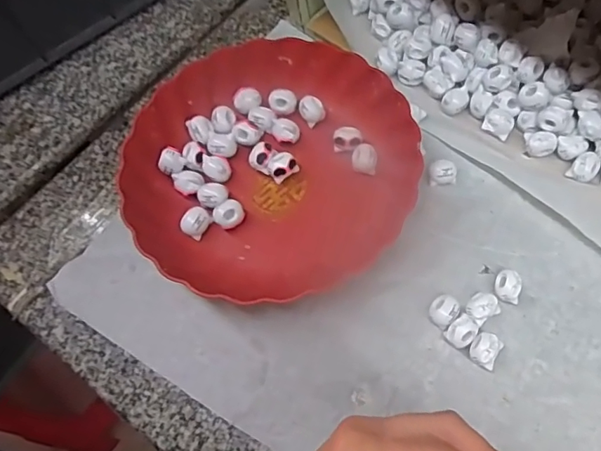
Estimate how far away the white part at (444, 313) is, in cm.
40.1
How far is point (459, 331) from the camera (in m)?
0.386
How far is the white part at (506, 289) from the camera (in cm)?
40.6
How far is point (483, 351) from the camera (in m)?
0.381
